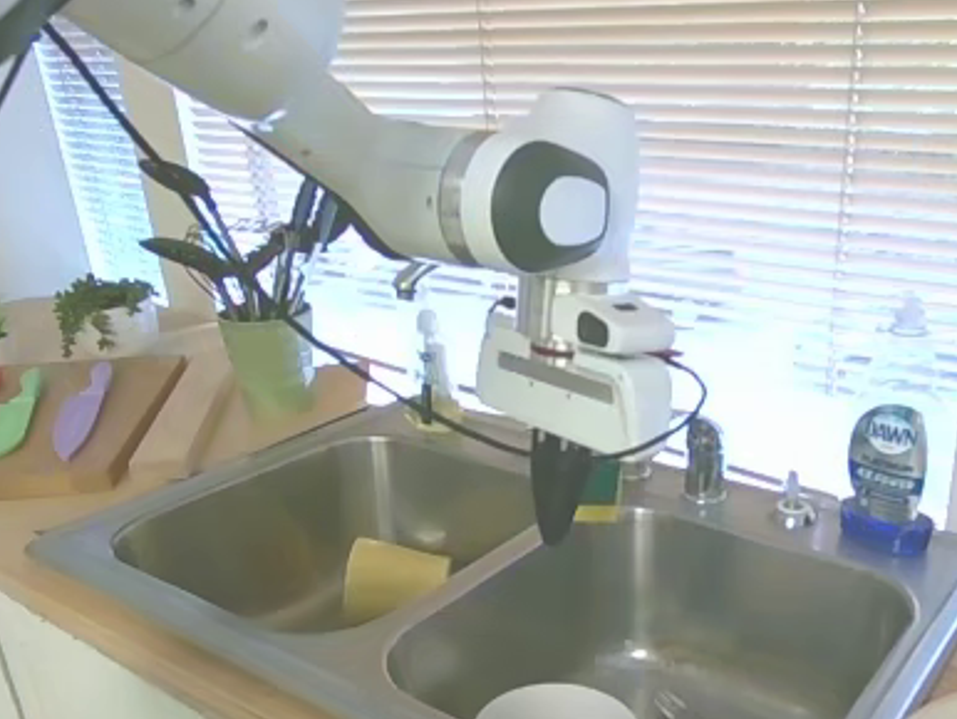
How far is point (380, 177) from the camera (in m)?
0.658
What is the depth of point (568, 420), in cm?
75.1
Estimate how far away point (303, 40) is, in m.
0.452
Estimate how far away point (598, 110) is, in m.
0.672
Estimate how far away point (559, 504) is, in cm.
79.2
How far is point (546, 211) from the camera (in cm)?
62.3
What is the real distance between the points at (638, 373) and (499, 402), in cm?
16.3
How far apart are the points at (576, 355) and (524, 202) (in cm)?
13.8
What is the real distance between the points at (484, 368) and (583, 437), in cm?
13.3
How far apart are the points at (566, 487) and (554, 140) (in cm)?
27.3
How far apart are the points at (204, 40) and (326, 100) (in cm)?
18.4
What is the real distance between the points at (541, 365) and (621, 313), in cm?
9.3
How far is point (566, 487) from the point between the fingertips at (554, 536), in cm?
5.3
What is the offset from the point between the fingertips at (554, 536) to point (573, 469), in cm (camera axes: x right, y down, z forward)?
1.8, -5.6, -3.5
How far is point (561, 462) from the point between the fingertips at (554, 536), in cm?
7.5
